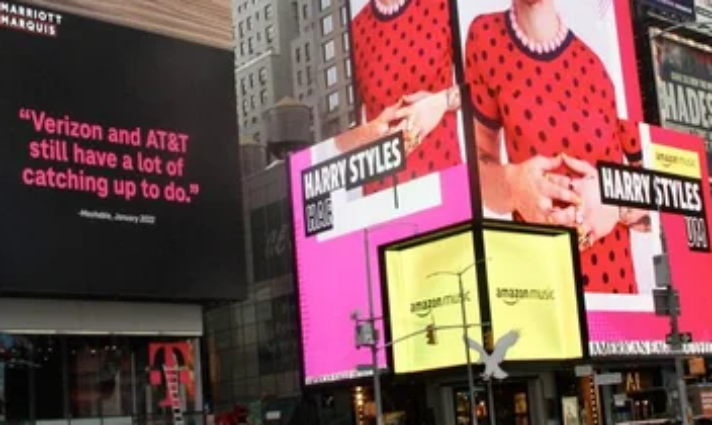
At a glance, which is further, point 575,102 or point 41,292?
point 575,102

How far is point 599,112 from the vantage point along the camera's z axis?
6317cm

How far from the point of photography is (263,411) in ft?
244

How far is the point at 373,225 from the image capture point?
60.4 meters

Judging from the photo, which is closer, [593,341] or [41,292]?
[41,292]

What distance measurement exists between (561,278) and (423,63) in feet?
41.5

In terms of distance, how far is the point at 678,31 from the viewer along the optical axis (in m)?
73.5

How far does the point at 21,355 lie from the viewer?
37690mm

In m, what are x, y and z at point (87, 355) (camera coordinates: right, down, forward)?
(-8.69, 4.62, 39.30)

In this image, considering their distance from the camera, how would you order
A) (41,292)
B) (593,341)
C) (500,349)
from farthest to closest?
(593,341) > (500,349) > (41,292)

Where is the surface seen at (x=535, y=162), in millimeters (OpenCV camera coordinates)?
(8715, -2409, 57770)

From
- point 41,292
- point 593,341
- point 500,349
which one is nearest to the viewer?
point 41,292

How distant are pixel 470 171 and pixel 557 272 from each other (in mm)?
6516

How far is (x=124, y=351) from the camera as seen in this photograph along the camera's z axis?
132 feet

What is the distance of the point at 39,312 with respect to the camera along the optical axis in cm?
3774

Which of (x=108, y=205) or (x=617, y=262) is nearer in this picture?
(x=108, y=205)

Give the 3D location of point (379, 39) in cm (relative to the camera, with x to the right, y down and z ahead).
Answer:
(123, -910, 6253)

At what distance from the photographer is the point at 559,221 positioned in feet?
191

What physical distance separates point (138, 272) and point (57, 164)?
4.28m

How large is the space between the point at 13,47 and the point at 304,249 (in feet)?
101

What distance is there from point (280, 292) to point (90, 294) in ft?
130

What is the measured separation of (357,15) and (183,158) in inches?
1052

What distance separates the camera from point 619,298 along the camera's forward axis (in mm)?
59997
